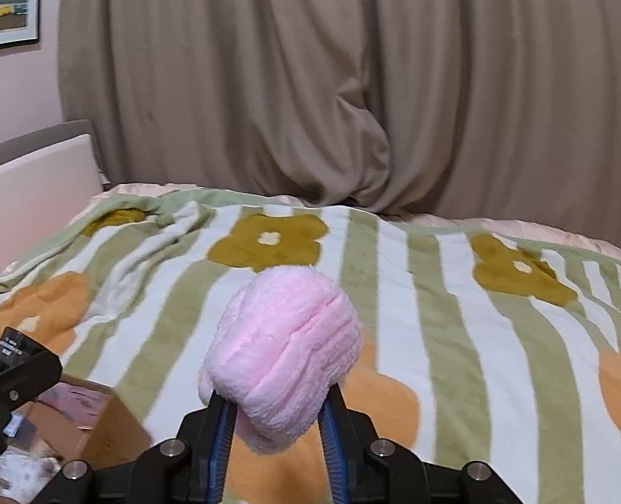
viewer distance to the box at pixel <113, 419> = 8.9 inches
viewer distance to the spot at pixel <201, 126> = 37.5 inches
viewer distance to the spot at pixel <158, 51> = 33.6 inches
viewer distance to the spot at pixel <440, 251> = 26.7 inches
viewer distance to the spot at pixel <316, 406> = 4.0 inches
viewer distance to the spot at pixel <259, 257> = 25.9 inches
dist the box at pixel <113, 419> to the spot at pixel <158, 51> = 43.0 inches
